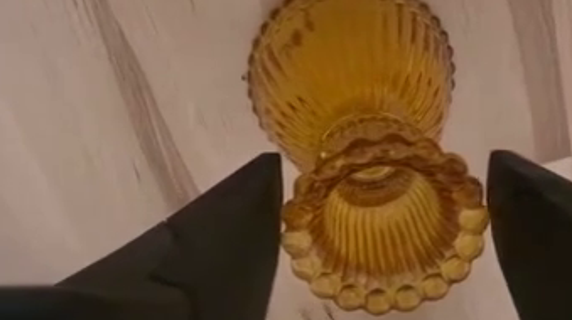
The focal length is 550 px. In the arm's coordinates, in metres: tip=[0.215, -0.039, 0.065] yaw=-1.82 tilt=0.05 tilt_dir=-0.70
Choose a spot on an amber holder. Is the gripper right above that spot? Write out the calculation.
Amber holder: pixel (368, 154)
Going straight down, the gripper lands at: (390, 173)
Gap right in the image ≈ -0.005 m
Gap up in the image ≈ 0.008 m
Image right, in the arm's axes = (cos(yaw), sin(yaw)) = (cos(-1.82), sin(-1.82)) = (-0.247, -0.969)
Image up, in the arm's axes = (-sin(yaw), cos(yaw)) = (0.969, -0.247)
Move = gap right × image right + gap up × image up = -0.005 × (-0.247, -0.969) + 0.008 × (0.969, -0.247) = (0.009, 0.003) m
Target = tip + move = (0.215, -0.039) + (0.009, 0.003) = (0.224, -0.036) m
Distance to move = √(0.009² + 0.003²) = 0.009 m
Lined up (within 0.02 m)? 0.009 < 0.02, so yes
